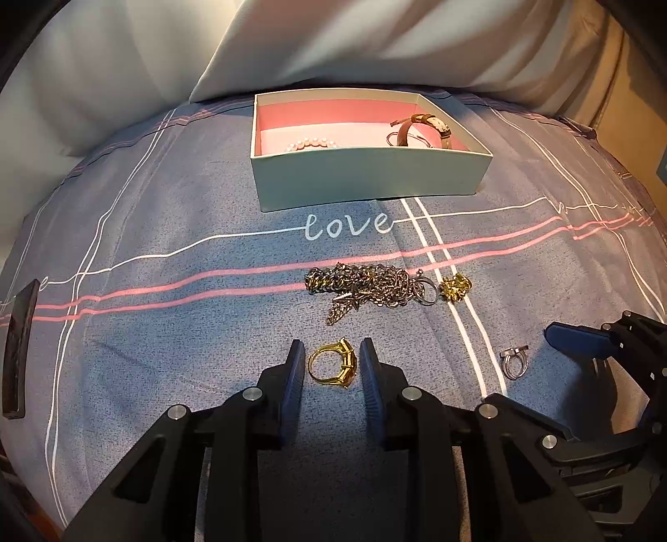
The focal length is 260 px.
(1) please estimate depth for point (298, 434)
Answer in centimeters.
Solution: 10.0
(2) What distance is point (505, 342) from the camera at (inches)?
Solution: 5.1
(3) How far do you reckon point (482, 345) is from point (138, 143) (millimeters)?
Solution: 514
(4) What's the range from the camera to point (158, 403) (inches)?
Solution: 4.0
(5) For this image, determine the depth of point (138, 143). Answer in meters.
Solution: 0.285
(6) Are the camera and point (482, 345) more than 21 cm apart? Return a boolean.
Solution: False
